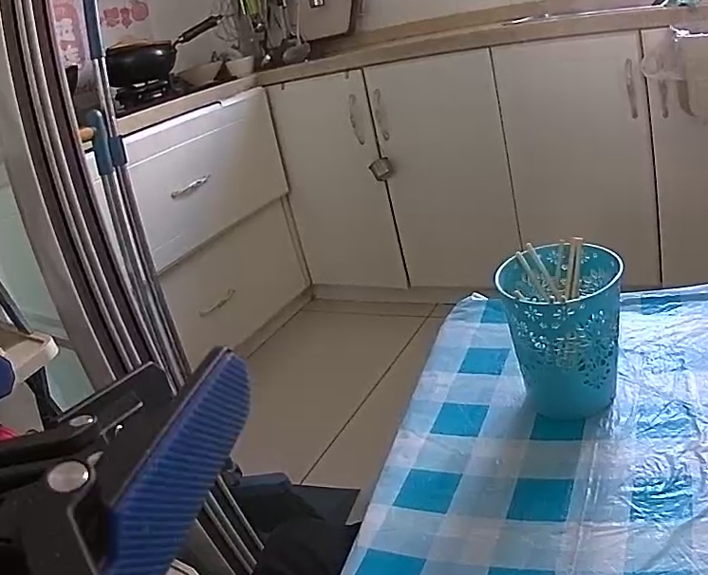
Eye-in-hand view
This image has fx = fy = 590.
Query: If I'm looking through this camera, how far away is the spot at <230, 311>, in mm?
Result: 1655
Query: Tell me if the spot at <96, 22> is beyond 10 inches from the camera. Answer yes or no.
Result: yes
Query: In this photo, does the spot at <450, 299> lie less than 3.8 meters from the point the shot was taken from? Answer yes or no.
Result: yes
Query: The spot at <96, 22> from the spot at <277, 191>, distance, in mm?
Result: 1116
